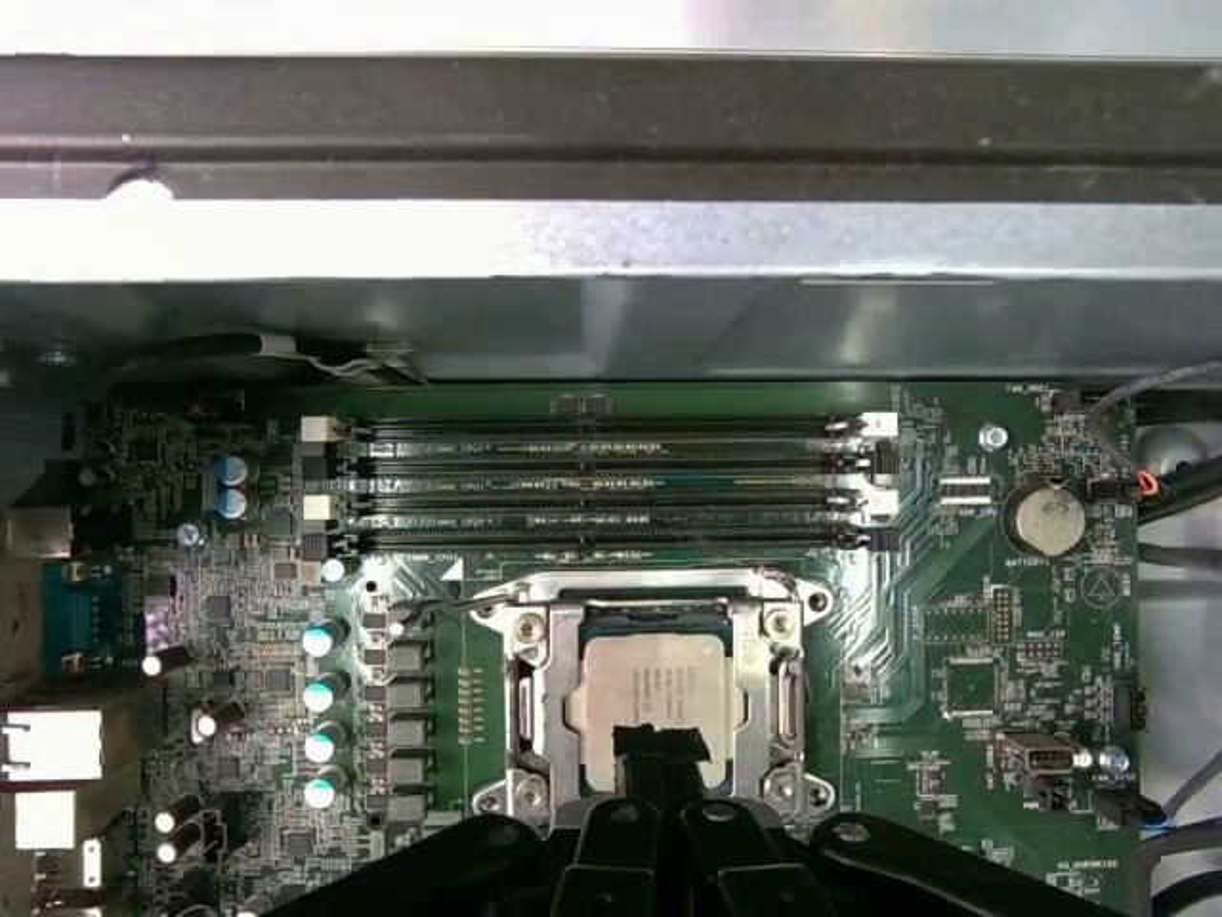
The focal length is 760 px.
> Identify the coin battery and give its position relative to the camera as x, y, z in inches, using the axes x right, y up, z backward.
(4.9, -0.5, -8.4)
